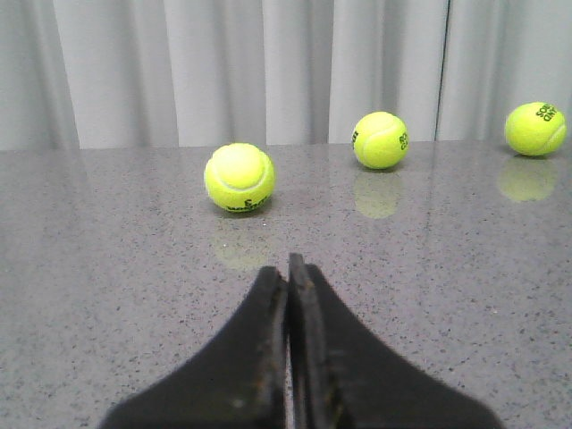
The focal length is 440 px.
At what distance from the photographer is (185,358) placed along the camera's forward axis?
25.7 centimetres

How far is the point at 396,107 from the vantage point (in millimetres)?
662

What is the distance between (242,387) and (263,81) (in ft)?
2.01

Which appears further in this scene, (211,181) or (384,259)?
(211,181)

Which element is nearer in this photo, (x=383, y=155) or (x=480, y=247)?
(x=480, y=247)

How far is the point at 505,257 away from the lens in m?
0.34

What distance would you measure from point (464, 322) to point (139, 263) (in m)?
0.25

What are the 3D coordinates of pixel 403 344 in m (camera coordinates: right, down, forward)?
(0.068, 0.088, 0.258)

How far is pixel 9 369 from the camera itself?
0.26 metres

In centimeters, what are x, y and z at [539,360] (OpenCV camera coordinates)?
(13.7, 9.0, 24.0)

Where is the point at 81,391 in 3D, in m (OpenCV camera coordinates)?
(-0.111, 0.106, 0.239)

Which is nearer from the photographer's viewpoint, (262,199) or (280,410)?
(280,410)

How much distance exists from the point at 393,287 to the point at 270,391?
0.26 m

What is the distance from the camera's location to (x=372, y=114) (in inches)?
21.33

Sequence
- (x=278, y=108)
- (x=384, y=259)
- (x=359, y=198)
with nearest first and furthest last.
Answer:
(x=384, y=259) < (x=359, y=198) < (x=278, y=108)

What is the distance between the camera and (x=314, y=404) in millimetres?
77

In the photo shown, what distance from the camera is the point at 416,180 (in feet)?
1.69

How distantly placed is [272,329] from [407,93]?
613 millimetres

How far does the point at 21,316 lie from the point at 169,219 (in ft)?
0.54

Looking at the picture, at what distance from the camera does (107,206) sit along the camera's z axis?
1.599ft

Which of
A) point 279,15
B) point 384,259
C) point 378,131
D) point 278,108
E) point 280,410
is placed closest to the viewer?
point 280,410

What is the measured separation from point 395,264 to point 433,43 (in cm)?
39.6

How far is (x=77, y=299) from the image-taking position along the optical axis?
32.0 cm
